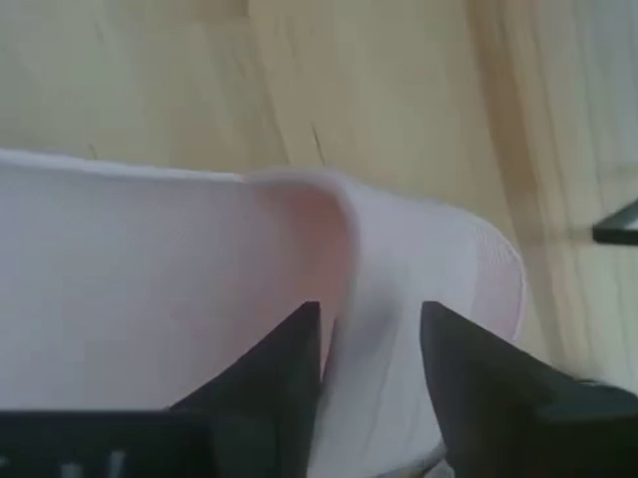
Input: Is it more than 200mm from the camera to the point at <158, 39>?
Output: No
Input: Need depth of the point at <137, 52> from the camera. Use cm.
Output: 13.6cm
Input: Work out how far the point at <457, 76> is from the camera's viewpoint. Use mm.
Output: 198mm
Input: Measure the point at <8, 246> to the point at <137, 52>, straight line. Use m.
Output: 0.068m
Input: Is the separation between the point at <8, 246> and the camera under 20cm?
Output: Yes
